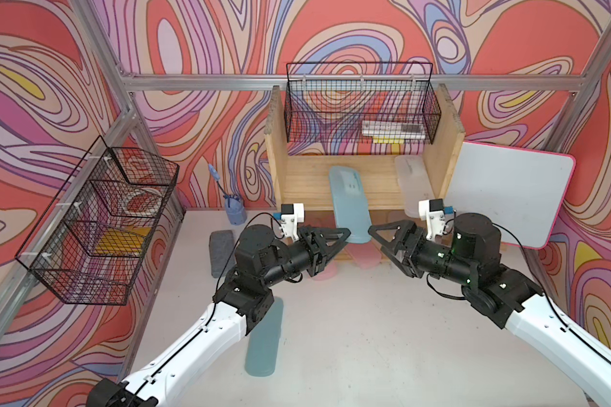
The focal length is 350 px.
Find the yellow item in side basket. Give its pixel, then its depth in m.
(129, 240), 0.726 m
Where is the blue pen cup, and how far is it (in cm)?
(236, 206), 112.7 cm
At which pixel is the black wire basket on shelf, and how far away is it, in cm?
(362, 101), 98.2 cm
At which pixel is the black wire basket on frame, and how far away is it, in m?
(88, 248), 0.751 m
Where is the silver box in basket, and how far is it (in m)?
(381, 130), 0.833 m
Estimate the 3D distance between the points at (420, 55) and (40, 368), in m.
1.080
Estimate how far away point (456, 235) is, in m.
0.554
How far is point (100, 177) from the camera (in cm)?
80.7
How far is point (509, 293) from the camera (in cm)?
52.6
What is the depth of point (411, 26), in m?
0.848
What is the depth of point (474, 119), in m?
1.019
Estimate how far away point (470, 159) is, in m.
1.010
